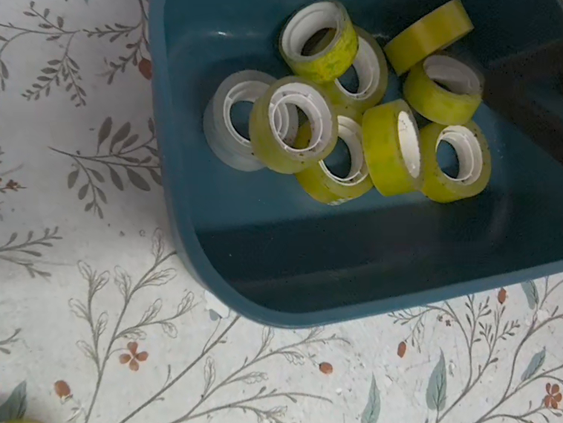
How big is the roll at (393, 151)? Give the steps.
True size ≈ 4.6 cm
Opposite edges: (385, 104), (400, 193)
Apparent size = √((400 − 385)² + (193 − 104)²) = 90 px
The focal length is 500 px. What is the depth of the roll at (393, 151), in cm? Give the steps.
Depth = focal length × true size ÷ apparent size = 500 × 4.6 ÷ 90 = 25.6 cm
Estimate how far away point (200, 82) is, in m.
0.27
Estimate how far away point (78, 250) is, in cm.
23.6
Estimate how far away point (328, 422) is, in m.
0.26
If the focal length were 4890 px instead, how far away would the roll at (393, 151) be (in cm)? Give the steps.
Depth = focal length × true size ÷ apparent size = 4890 × 4.6 ÷ 90 = 249.9 cm
